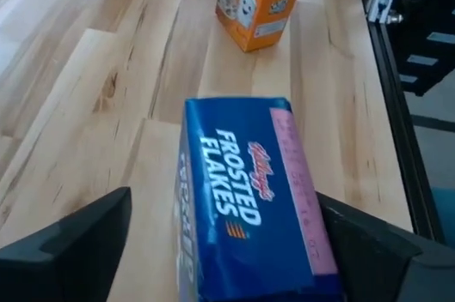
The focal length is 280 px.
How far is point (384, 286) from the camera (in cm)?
6.4
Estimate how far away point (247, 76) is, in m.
0.281
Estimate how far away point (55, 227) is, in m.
0.071
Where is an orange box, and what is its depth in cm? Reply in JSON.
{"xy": [254, 15], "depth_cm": 26.0}
